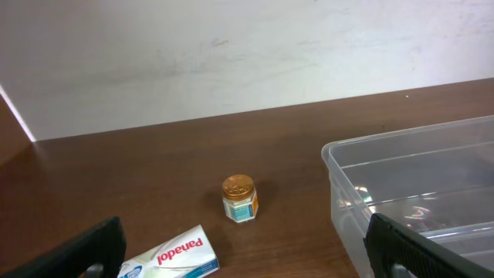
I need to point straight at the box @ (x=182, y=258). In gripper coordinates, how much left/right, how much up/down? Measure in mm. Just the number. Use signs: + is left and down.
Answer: [+66, +152]
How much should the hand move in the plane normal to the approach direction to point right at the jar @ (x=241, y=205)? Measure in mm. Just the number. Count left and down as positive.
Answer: [+7, +134]
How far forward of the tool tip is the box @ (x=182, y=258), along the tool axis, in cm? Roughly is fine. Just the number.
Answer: 11
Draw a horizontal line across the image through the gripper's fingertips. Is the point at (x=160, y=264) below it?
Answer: yes
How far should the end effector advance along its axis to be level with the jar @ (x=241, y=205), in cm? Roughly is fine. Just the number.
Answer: 17
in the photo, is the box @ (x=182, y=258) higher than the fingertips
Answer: no
